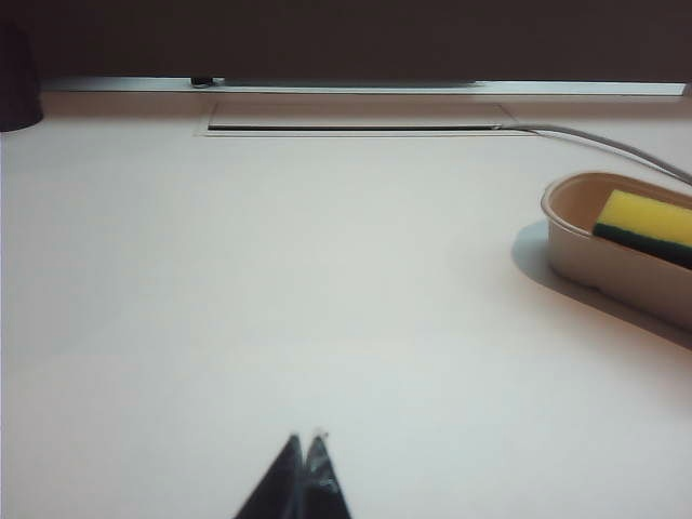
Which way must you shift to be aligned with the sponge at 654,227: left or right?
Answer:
right
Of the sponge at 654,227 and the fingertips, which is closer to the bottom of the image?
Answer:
the fingertips
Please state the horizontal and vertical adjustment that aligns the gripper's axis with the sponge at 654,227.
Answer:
188 mm to the right / 48 mm down
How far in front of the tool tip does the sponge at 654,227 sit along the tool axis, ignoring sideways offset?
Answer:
approx. 208 mm
